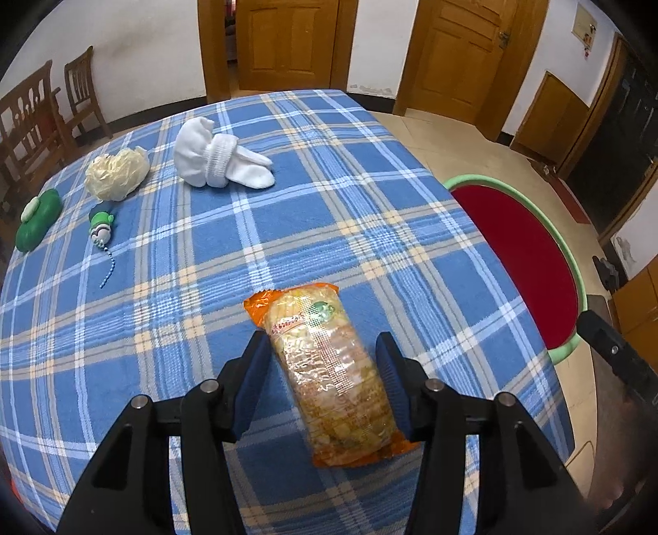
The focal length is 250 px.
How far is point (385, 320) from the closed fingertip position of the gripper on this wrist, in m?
0.037

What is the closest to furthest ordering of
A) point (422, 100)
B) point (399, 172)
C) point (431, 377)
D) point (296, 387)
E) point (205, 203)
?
point (296, 387) < point (431, 377) < point (205, 203) < point (399, 172) < point (422, 100)

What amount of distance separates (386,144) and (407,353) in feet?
0.718

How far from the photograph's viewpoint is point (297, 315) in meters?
0.118

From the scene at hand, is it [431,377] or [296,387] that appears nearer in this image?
[296,387]

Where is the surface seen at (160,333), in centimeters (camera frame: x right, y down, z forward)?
(-10.1, 3.7, 12.7)

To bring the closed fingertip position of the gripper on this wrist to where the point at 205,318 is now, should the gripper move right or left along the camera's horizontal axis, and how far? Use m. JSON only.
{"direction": "left", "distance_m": 0.071}

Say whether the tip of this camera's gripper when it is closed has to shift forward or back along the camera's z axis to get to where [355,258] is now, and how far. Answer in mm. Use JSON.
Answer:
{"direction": "forward", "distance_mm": 33}

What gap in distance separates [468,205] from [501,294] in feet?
0.617

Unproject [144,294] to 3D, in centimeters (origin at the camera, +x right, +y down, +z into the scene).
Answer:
(-12.3, 1.5, 13.8)

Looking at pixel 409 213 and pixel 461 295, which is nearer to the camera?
pixel 461 295

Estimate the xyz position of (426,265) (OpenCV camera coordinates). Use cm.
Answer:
(6.8, -0.5, 16.4)

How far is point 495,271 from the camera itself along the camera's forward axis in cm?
16.7

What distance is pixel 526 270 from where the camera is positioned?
0.305 meters

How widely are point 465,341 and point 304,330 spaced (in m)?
0.100

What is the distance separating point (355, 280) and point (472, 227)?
0.395 ft

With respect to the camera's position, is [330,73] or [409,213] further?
[330,73]

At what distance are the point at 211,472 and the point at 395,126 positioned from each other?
69.97 inches

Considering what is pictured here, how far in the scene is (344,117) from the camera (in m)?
0.278

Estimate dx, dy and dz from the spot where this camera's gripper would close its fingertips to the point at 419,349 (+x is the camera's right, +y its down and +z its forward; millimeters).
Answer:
(53, 9, 3)

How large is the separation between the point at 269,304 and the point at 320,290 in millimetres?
28

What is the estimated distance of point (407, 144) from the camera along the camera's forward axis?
130.9 cm

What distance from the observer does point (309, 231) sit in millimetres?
173

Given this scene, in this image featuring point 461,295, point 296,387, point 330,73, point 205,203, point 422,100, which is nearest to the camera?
point 296,387

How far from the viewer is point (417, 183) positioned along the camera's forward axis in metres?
0.212

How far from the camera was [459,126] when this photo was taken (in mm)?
1636

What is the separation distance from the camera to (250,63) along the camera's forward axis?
1.417 m
